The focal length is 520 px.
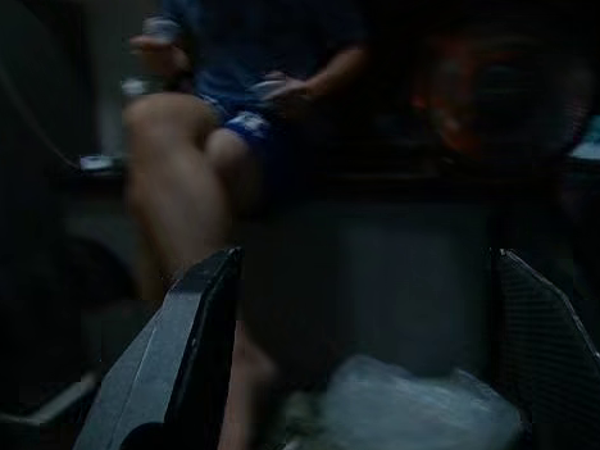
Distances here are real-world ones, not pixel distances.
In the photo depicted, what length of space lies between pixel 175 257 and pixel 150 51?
0.480 meters

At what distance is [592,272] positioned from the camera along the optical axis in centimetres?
54.2

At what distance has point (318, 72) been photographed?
1130 mm

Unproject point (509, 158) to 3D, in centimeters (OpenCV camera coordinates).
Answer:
(35.8, -11.4, 86.1)

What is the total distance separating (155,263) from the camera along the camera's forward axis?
2.772 feet

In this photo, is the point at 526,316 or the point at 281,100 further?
the point at 281,100

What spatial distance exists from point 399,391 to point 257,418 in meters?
0.350

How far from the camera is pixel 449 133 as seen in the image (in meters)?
0.906

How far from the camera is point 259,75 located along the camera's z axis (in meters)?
1.077

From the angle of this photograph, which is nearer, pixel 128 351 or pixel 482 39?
pixel 128 351

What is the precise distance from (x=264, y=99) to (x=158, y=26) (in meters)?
0.270

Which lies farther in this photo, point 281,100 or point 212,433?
point 281,100

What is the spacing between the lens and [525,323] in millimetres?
97

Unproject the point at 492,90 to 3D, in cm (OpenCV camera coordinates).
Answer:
(32.9, -22.9, 85.3)

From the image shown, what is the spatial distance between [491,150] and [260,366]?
52.1 centimetres

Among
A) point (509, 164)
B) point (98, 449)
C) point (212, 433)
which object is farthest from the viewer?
point (509, 164)

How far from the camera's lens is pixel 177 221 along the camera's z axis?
0.772 metres

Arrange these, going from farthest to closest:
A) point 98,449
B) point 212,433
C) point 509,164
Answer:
point 509,164
point 212,433
point 98,449

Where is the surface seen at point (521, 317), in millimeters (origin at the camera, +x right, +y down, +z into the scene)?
(43, 18, 99)

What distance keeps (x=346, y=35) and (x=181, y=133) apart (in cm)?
51.2

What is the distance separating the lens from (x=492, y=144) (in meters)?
0.873

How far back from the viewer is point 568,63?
816 millimetres

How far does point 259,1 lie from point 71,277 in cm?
65.4
